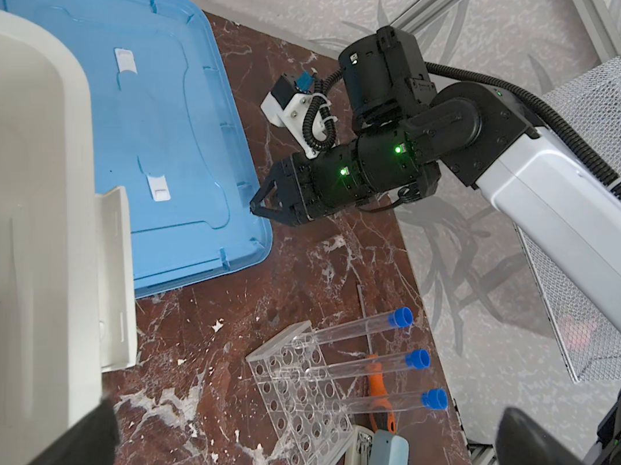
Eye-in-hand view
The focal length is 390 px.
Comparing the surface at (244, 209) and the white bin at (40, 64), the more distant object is the surface at (244, 209).
